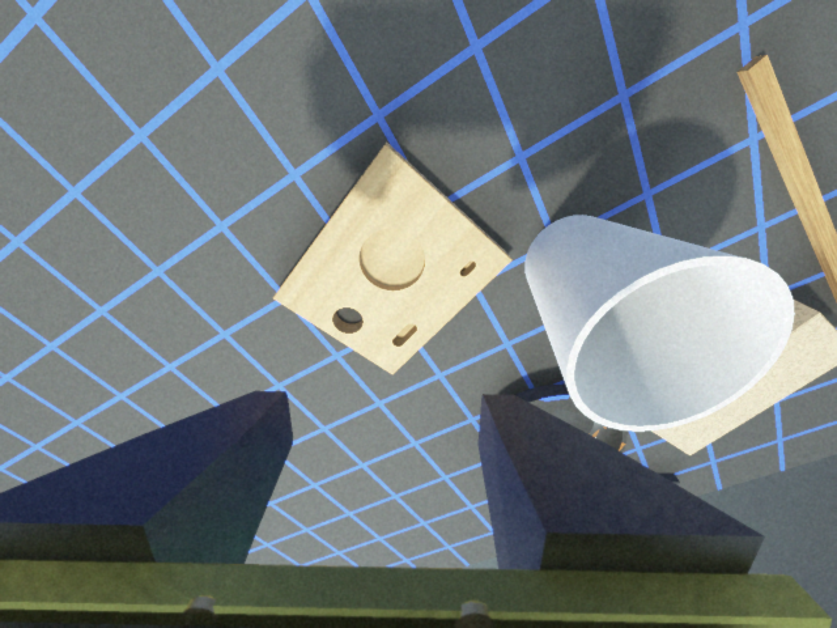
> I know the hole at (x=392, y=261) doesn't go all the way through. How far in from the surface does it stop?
0.7cm
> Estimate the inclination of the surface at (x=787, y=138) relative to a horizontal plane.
0 degrees
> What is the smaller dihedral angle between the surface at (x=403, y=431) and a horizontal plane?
0 degrees
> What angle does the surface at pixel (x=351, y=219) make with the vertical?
90 degrees
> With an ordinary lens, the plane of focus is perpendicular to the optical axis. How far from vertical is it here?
60 degrees
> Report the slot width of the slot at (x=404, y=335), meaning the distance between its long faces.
0.8cm
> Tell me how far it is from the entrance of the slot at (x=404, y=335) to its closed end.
1.1cm
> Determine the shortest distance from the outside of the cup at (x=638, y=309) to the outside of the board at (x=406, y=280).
1.1cm
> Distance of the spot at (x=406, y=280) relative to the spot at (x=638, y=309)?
13.7cm
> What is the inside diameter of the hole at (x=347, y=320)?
2.1cm
